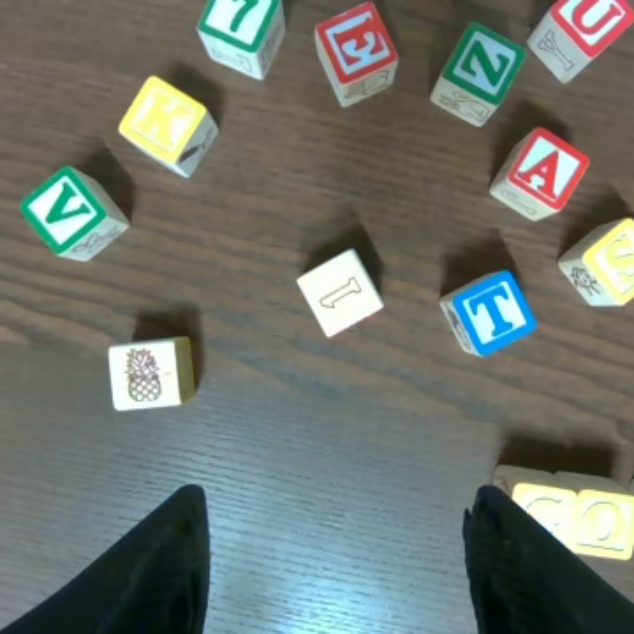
Question: If a laser dot intended for the blue-lettered cube located at column 488, row 310 fell on the yellow-faced cube located at column 166, row 125, would the dot be off to the right or left of where it should be? Answer in JSON.
Answer: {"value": "left"}

Question: Which direction would be a mistaken instruction for sliding from the yellow-faced cube located at column 166, row 125 over to the red-lettered cube located at column 546, row 166 in this image, left or right? Answer in JSON.
Answer: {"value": "left"}

Question: Turn the image a quarter turn anticlockwise: which of the blue-lettered cube located at column 488, row 310 or the yellow-faced cube located at column 166, row 125 is then nearer the left-hand edge? Answer in JSON.
Answer: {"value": "the yellow-faced cube"}

